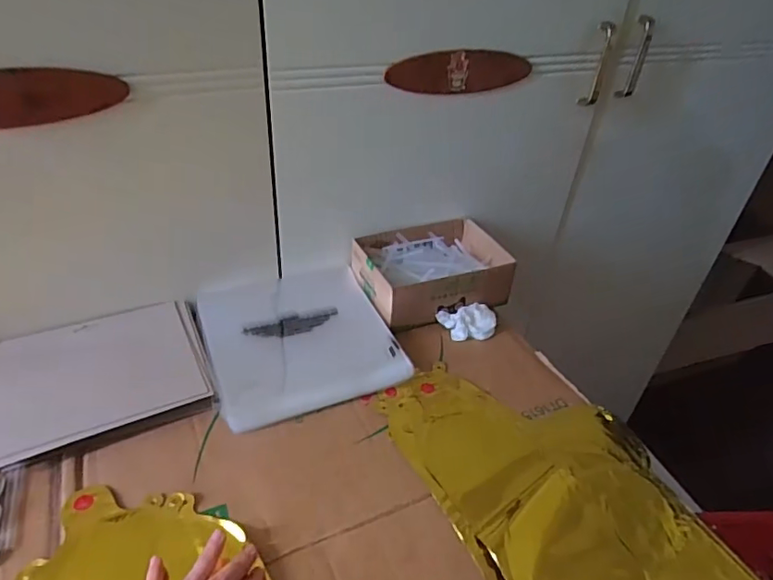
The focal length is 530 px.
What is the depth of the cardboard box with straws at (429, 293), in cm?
71.6
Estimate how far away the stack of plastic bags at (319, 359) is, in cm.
62.7
